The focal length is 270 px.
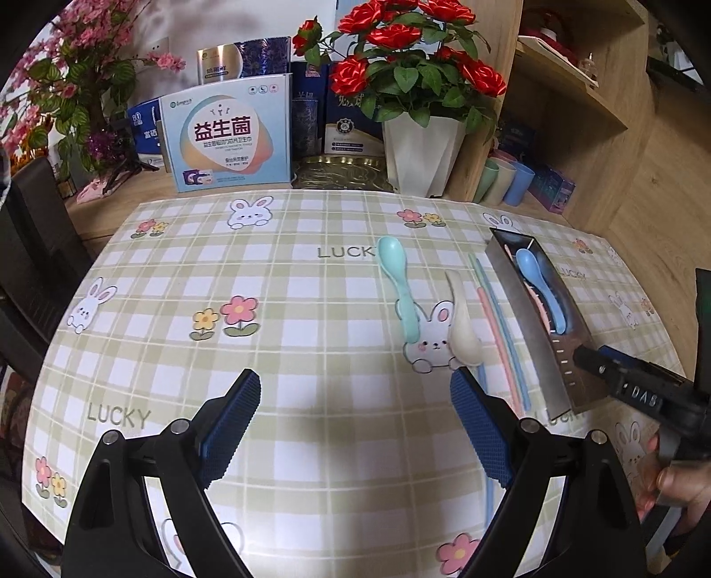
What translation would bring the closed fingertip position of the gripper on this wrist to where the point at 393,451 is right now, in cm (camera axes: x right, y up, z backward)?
(3.3, -9.3, -6.6)

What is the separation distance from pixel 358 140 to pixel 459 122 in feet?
1.103

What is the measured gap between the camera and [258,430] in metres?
0.197

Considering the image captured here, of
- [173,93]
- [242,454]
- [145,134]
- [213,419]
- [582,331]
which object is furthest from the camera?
[145,134]

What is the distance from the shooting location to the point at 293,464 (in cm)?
18.2

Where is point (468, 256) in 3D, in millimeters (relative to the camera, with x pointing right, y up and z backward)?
(170, 57, -376)

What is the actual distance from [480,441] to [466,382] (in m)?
0.025

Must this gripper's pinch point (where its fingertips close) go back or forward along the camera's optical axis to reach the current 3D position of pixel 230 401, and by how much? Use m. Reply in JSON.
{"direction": "back", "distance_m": 0.046}

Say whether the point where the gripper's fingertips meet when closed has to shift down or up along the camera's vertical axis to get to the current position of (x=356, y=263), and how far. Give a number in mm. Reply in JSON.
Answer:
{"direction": "up", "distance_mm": 75}

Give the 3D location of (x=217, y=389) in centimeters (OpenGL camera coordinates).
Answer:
(-12.3, -8.5, -21.6)

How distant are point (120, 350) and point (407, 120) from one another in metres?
0.525

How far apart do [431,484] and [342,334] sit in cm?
16.6

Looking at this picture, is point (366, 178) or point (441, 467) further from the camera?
point (366, 178)

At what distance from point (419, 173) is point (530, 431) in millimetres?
499

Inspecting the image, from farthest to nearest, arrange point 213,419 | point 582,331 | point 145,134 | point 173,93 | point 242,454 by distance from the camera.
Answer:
point 145,134, point 173,93, point 582,331, point 242,454, point 213,419

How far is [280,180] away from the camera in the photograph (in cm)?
52.9

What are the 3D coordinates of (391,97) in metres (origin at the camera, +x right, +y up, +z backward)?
(0.062, 0.321, -0.355)

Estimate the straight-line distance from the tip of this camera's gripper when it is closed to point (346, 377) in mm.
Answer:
116

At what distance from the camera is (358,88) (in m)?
0.323

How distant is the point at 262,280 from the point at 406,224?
23.6cm

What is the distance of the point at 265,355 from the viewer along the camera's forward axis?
246 millimetres

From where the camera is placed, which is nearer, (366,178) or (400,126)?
(400,126)

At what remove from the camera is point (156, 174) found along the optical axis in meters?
0.587

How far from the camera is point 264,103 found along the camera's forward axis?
0.398 meters

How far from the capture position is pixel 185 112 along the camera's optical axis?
0.372m

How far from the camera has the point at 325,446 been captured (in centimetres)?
19.6

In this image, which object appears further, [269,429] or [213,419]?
[269,429]
